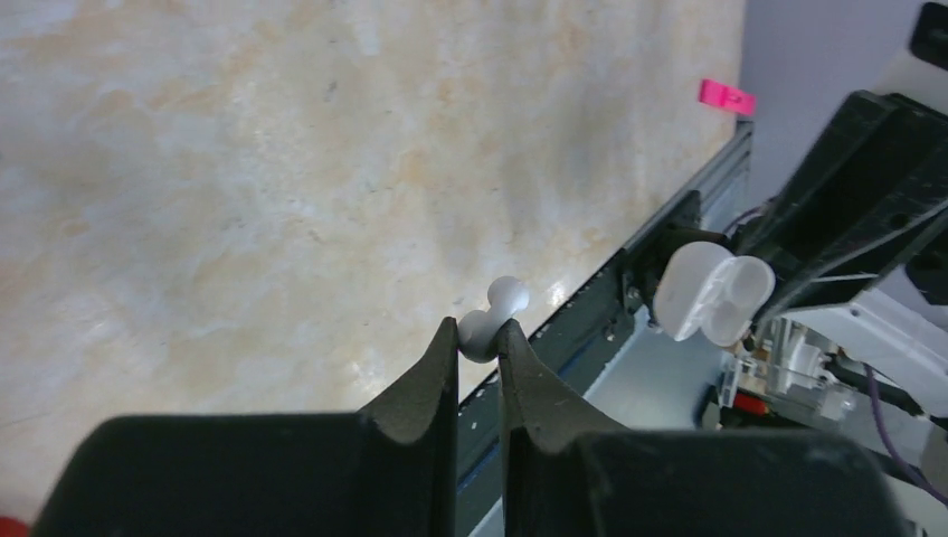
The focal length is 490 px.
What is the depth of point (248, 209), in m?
0.210
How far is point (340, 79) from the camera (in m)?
0.227
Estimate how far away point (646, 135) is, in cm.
47.8
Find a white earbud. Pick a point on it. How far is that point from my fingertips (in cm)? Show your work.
Where the fingertips would meet: pixel (481, 331), depth ≈ 14.9 cm
White earbud: pixel (508, 295), depth ≈ 14.1 cm
Forward = object depth - fingertip depth = 14.1 - 14.9 = -0.8 cm
Right of the fingertips ≈ 0.8 cm
Down from the fingertips ≈ -1.1 cm
Straight-line distance = sqrt(forward^2 + right^2 + down^2) = sqrt((-0.8)^2 + 0.8^2 + (-1.1)^2) = 1.6 cm
